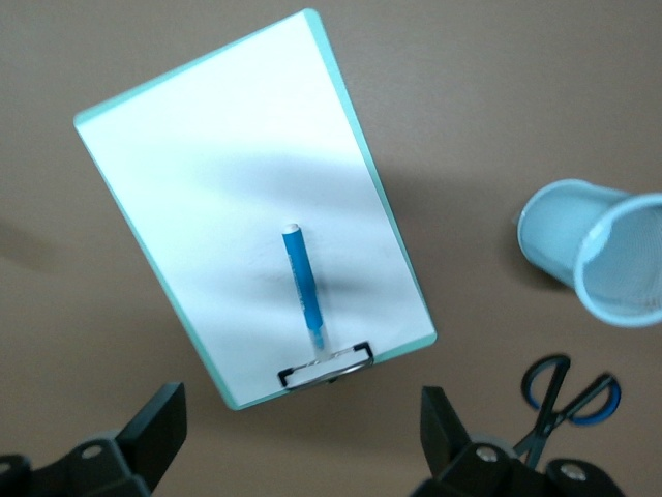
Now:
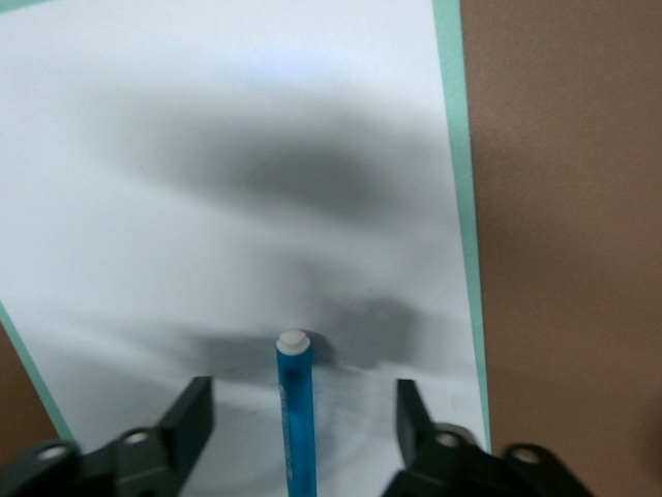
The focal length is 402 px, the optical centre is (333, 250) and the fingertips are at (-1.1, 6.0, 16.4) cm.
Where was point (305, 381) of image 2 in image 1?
[301, 245]
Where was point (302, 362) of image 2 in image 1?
[297, 236]
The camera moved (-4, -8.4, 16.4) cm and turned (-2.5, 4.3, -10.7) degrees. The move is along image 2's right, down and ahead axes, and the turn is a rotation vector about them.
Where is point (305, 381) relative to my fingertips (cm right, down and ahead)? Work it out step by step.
In image 1: (301, 245)
Lens distortion: small
With the camera's turn undone = (301, 245) rotated by (2.5, -4.3, 10.7) degrees = (274, 219)
Parallax in y = 219 - 381 = -162 px
Pixels from centre = 219 - 250 = -31 px
Depth = (focal length * move down - pixels from centre * move ahead) / parallax = (402 * (-8.4) - (-31) * 16.4) / (-162) = (-3376.8 - (-508.4)) / (-162) = -2868.4 / (-162) = 17.7 cm
Right of the camera = (x - centre x) * depth / focal length = (305 - 333) * 17.7 / 402 = -1.2 cm
Down from the camera = (y - centre y) * depth / focal length = (381 - 250) * 17.7 / 402 = 5.8 cm
From the fingertips = (right, down, depth) - fingertips = (-1.2, 5.8, 17.7) - (-1.1, 6.0, 16.4) = (-0.1, -0.2, 1.3) cm
Between the fingers? maybe
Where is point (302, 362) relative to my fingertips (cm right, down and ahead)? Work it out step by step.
In image 1: (297, 236)
Lens distortion: small
With the camera's turn undone = (297, 236) rotated by (2.5, -4.3, 10.7) degrees = (271, 209)
Parallax in y = 209 - 362 = -153 px
Pixels from centre = 209 - 250 = -41 px
Depth = (focal length * move down - pixels from centre * move ahead) / parallax = (402 * (-8.4) - (-41) * 16.4) / (-153) = (-3376.8 - (-672.4)) / (-153) = -2704.4 / (-153) = 17.7 cm
Right of the camera = (x - centre x) * depth / focal length = (302 - 333) * 17.7 / 402 = -1.4 cm
Down from the camera = (y - centre y) * depth / focal length = (362 - 250) * 17.7 / 402 = 4.9 cm
From the fingertips = (right, down, depth) - fingertips = (-1.4, 4.9, 17.7) - (-1.1, 6.0, 16.4) = (-0.3, -1.1, 1.3) cm
Between the fingers? maybe
